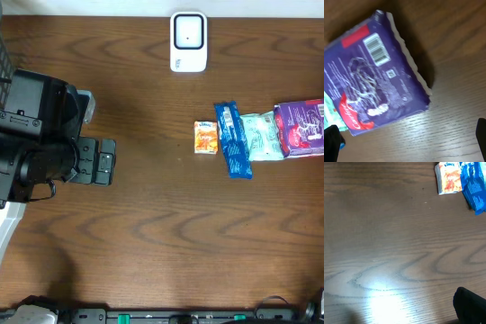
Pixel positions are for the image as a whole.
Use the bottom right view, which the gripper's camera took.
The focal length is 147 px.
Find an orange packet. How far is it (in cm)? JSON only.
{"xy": [449, 178], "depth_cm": 35.4}
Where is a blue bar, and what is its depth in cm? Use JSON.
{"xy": [474, 189], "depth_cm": 37.1}
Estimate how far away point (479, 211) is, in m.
0.385
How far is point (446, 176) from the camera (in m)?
0.353
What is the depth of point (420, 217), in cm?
37.6
